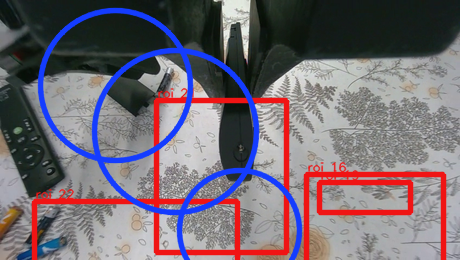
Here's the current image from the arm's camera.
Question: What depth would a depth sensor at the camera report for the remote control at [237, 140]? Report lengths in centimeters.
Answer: 8.8 cm

